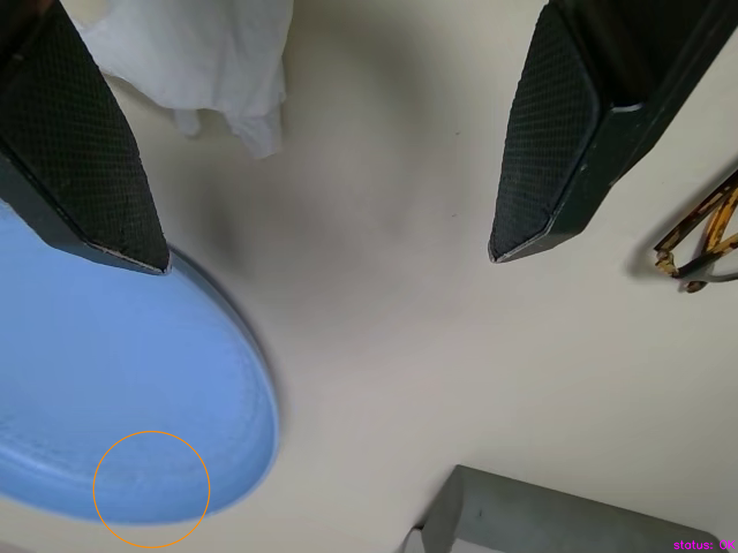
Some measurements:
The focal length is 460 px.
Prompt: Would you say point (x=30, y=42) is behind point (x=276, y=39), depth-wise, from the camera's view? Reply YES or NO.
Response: NO

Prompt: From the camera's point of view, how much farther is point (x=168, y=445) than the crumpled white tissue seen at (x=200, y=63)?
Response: 10.6 cm

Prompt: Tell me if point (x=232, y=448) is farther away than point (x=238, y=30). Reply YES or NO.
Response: YES

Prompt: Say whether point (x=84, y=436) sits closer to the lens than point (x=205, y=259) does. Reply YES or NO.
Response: NO

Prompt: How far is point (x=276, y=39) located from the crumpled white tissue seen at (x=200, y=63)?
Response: 2.2 cm

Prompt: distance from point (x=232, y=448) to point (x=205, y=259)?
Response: 10.6 cm

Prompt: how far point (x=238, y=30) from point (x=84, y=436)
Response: 22.2 cm

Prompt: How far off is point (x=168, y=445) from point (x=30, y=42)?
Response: 21.6 cm

